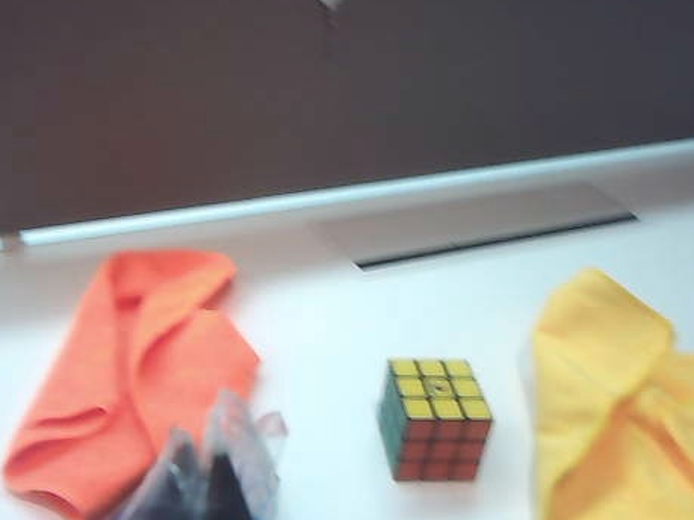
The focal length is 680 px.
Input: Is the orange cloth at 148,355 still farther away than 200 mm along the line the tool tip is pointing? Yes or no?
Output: Yes
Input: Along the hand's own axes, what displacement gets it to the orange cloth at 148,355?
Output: Left 82 mm; down 270 mm; forward 325 mm
